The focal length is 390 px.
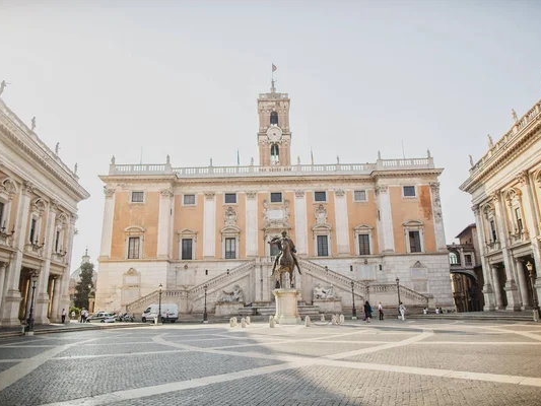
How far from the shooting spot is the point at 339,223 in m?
41.1

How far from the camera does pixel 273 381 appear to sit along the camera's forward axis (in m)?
6.67

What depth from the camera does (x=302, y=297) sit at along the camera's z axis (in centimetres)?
3508

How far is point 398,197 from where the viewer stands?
40.7m

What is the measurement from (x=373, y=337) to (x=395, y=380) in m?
8.11

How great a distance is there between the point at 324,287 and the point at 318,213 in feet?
30.4

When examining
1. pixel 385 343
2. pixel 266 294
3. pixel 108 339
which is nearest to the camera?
pixel 385 343

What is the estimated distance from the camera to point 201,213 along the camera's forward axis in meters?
41.5

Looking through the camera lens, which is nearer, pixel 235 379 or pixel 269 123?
pixel 235 379

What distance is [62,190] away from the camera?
31.0m

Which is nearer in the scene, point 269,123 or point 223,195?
point 223,195

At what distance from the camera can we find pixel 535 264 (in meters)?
25.2

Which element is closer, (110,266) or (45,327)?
(45,327)

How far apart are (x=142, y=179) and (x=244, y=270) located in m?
14.7

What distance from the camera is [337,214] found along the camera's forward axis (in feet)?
136

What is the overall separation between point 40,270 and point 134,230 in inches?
491

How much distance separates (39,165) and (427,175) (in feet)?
116

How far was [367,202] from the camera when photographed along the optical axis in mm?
41801

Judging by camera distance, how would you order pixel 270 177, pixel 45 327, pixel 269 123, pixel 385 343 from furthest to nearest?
pixel 269 123
pixel 270 177
pixel 45 327
pixel 385 343

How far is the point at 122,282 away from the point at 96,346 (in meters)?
25.9

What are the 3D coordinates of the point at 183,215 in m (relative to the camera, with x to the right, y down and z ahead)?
(-9.20, 1.34, 41.58)

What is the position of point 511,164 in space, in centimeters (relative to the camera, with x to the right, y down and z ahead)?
(1729, -274, 2749)

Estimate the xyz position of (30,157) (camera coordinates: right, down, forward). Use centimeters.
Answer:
(-1516, -286, 2525)
